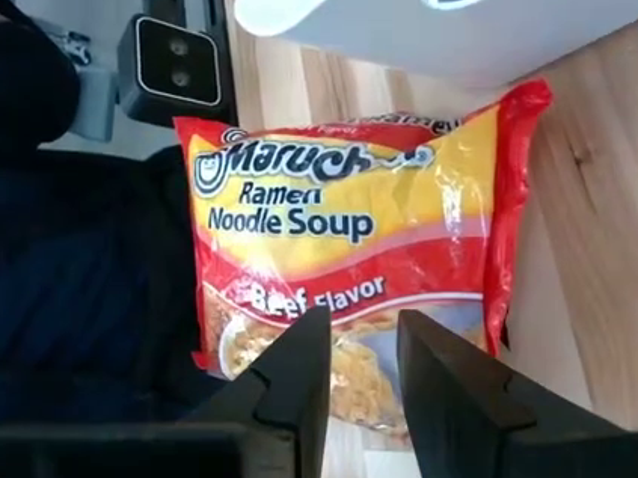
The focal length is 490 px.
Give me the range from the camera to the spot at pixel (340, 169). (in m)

Measured from the camera, the spot at pixel (340, 169) is 0.155 metres away.

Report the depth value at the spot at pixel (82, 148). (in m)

The estimated depth of the spot at pixel (82, 148) from the camera is 0.710 metres.

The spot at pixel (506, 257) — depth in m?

Measured from the camera, the spot at pixel (506, 257) is 0.128 metres away.

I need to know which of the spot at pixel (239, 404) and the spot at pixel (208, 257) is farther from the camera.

Given the spot at pixel (239, 404) and the spot at pixel (208, 257), the farther one from the lens is the spot at pixel (208, 257).

